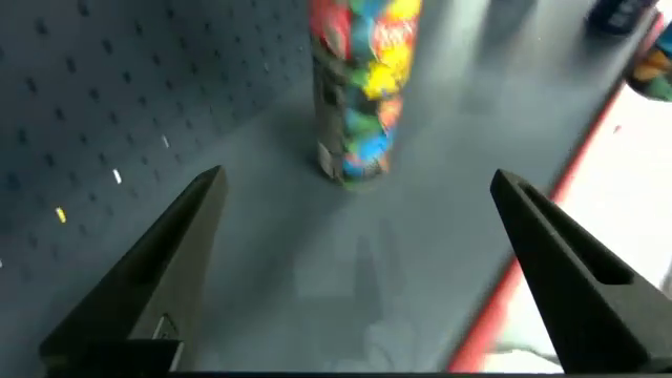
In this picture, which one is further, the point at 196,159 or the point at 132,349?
the point at 196,159

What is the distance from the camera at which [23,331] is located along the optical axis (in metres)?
0.26

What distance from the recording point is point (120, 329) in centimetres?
6.7

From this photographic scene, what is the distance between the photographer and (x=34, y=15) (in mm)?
188

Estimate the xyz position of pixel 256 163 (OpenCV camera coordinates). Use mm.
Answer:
(-79, -33, 343)

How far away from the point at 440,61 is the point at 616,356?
0.41 m

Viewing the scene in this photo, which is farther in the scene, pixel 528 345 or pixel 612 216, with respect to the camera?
pixel 612 216

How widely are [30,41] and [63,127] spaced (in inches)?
2.23

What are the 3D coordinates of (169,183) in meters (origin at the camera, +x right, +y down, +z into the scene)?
(-0.159, -0.013, 0.327)

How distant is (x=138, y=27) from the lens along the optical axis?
235 millimetres

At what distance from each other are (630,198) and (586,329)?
0.34m

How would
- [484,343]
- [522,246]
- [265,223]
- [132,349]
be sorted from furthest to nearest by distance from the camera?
1. [265,223]
2. [484,343]
3. [522,246]
4. [132,349]

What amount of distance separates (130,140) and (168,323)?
0.799ft

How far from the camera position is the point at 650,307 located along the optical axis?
7.2cm

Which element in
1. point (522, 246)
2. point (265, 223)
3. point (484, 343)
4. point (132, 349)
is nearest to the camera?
point (132, 349)

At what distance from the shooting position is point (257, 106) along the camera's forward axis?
1.210 ft

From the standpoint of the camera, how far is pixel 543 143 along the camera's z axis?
0.35 meters

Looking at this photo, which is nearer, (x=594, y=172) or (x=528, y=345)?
(x=528, y=345)

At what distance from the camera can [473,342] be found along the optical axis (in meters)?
0.25

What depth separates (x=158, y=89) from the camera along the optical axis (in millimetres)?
273

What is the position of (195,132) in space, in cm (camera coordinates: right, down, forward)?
(-13.3, -6.1, 32.5)

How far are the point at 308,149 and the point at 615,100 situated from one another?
0.35 metres

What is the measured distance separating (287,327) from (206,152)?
0.19 m
